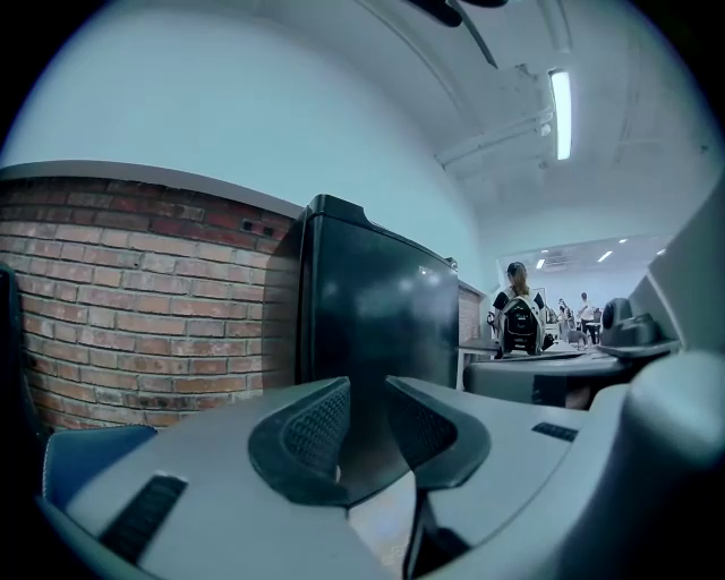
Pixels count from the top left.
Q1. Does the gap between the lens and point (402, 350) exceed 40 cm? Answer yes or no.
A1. No.

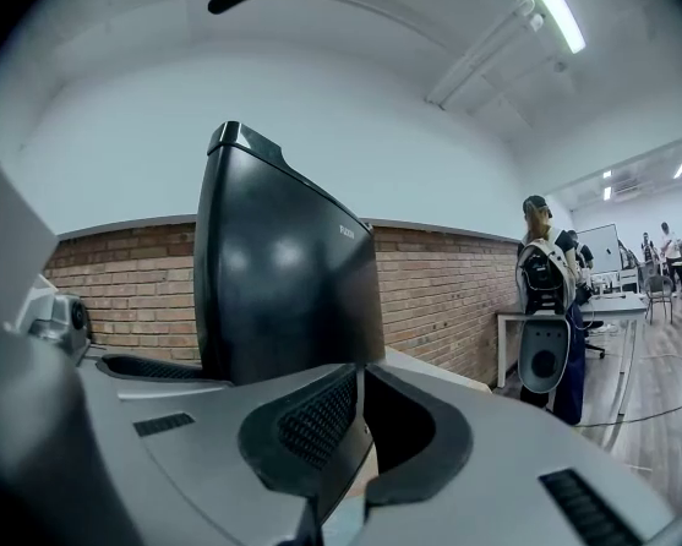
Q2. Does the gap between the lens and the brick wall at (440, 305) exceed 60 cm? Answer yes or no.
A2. Yes.

